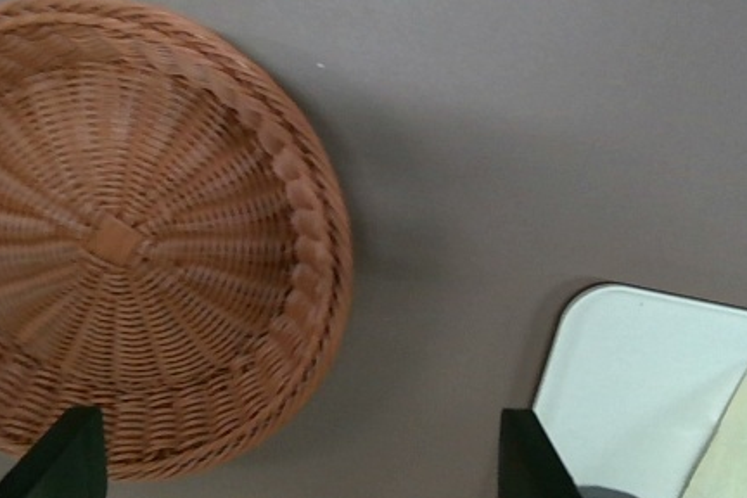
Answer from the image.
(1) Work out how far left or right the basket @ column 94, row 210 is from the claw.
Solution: That's 150 millimetres to the left.
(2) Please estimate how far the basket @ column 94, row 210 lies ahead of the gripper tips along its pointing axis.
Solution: Something like 257 millimetres.
